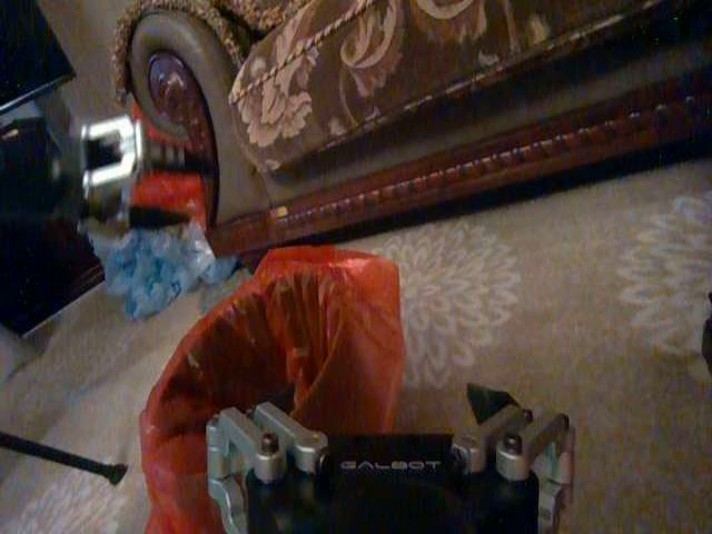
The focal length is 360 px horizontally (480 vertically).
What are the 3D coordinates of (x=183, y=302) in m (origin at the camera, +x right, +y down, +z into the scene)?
(-0.624, 0.078, 1.272)

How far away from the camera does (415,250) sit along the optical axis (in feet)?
2.99

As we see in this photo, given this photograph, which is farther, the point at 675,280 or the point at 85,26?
the point at 85,26

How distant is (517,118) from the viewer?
29.04 inches

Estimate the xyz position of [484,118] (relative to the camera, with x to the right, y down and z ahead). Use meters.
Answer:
(0.262, -0.243, 0.758)

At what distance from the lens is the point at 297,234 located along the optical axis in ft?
3.35

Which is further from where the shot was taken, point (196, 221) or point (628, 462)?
point (196, 221)

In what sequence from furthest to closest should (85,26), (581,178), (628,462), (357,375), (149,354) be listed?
1. (85,26)
2. (149,354)
3. (581,178)
4. (628,462)
5. (357,375)

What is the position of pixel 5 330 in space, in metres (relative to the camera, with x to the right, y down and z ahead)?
(-1.388, 0.171, 1.405)

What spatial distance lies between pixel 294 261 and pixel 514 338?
388 mm

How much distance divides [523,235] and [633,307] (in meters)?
0.26

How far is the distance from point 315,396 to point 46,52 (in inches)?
94.70

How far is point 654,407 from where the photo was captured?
0.45m

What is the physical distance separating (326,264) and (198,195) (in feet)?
2.92

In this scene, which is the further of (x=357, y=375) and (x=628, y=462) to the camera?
(x=628, y=462)

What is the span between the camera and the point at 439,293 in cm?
77.0

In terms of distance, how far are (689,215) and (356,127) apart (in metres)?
0.62

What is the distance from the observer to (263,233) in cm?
106.0

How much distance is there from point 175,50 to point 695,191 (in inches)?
45.53

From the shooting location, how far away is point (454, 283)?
0.77 metres

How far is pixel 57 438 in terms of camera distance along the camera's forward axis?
955mm

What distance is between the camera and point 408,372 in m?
0.65

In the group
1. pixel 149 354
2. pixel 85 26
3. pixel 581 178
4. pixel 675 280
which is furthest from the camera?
pixel 85 26
